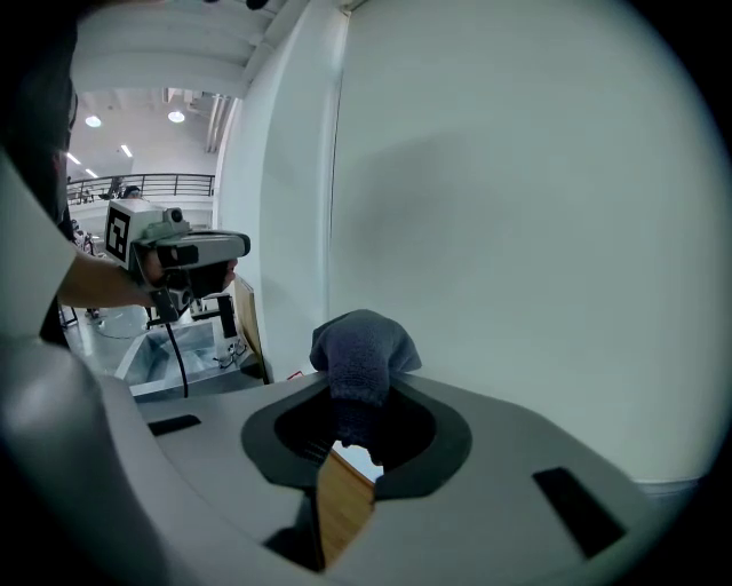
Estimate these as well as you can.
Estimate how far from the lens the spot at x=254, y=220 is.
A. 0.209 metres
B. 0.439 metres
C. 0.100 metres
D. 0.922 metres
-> B. 0.439 metres
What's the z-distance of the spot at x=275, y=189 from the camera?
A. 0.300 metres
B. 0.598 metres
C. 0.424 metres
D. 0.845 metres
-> C. 0.424 metres
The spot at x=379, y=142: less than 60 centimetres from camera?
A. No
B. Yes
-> B. Yes
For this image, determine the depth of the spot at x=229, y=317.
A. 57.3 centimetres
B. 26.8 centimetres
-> A. 57.3 centimetres
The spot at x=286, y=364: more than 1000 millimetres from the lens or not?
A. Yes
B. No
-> B. No
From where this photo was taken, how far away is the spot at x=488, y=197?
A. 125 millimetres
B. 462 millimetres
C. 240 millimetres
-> C. 240 millimetres
